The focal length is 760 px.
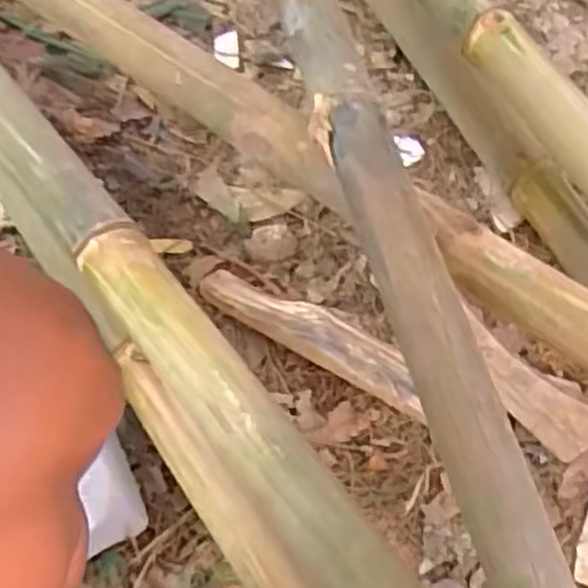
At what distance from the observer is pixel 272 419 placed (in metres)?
0.552

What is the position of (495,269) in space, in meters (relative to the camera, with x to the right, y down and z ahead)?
(0.148, -0.018, 0.539)

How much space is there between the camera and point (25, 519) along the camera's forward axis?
29.8 cm

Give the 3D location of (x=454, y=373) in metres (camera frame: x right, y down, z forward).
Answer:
(0.100, 0.050, 0.457)

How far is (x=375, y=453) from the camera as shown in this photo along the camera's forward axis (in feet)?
2.167

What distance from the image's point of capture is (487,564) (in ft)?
1.330

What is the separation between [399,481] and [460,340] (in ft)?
0.729

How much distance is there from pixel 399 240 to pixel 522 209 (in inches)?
11.48

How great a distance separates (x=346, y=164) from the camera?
0.559 meters

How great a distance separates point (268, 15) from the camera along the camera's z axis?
0.953 m

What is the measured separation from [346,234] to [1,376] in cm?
52.0

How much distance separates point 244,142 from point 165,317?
0.162 m

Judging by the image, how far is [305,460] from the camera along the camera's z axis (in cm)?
53.9

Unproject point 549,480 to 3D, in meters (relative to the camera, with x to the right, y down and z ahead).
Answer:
(0.227, 0.166, 0.633)

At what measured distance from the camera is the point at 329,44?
0.604 m

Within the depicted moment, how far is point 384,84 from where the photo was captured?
2.881 ft
